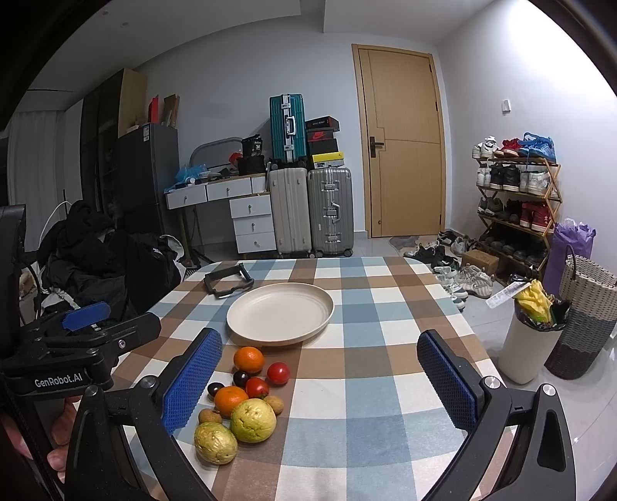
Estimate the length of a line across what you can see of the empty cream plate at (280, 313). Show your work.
Physical size ≈ 20.7 cm
Edges: (226, 322), (334, 307)
Size in the image = √((334 - 226)² + (322 - 307)²) = 109 px
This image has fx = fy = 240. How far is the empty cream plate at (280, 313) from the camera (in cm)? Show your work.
Depth = focal length · physical size / size in the image = 240 · 20.7 / 109 = 45.6 cm
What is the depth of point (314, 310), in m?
0.472
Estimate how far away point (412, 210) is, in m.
2.741
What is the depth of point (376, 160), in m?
2.519
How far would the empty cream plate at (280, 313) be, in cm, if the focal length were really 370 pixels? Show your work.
Depth = focal length · physical size / size in the image = 370 · 20.7 / 109 = 70.3 cm
